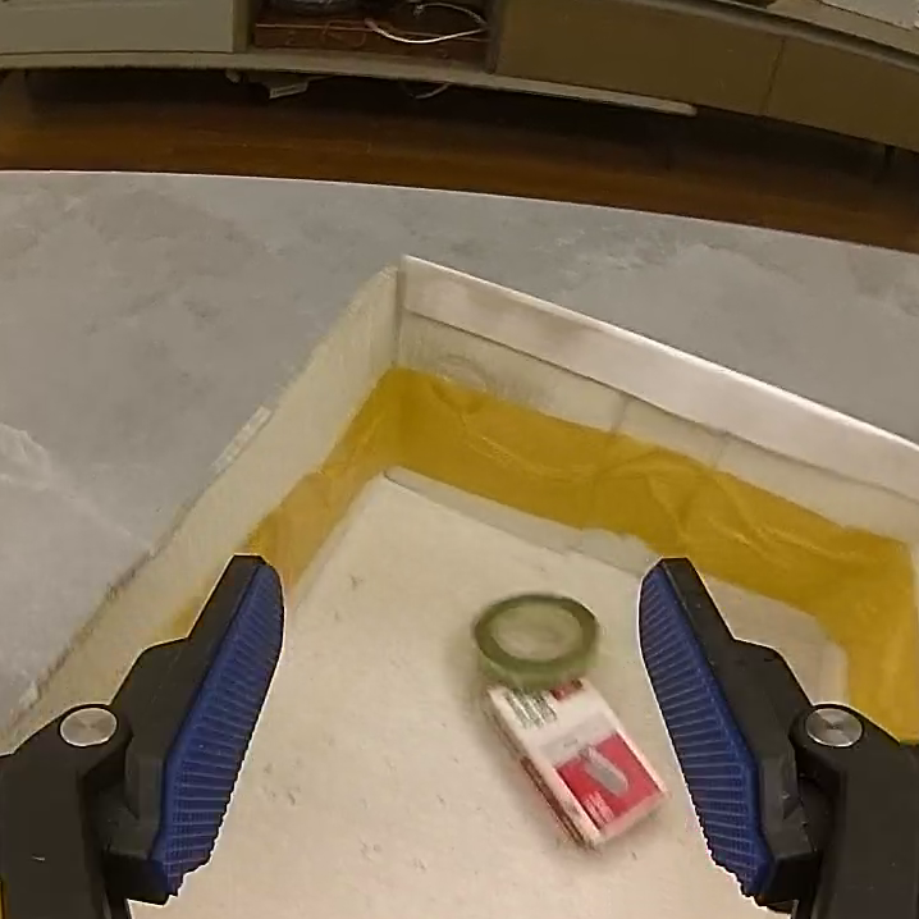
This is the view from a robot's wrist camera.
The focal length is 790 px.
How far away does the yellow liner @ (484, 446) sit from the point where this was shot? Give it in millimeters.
317

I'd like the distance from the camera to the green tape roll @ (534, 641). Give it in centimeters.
28.6

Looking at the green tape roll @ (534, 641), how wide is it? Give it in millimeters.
47

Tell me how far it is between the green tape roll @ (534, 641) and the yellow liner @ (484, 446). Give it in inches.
3.2

